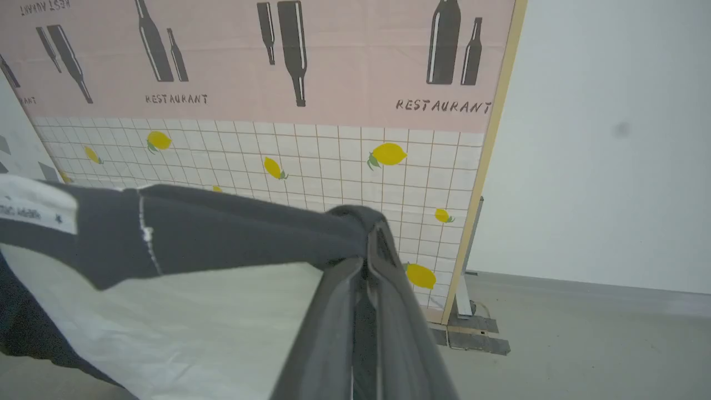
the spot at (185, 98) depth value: 61.9 centimeters
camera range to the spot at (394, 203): 64.5 centimeters
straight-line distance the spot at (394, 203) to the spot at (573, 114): 47.5 centimeters
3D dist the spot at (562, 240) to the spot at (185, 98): 108.6 centimeters
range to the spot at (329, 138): 59.7 centimeters
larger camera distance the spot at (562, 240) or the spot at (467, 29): the spot at (562, 240)
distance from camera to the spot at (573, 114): 64.0 centimeters
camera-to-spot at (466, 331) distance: 82.6 centimeters
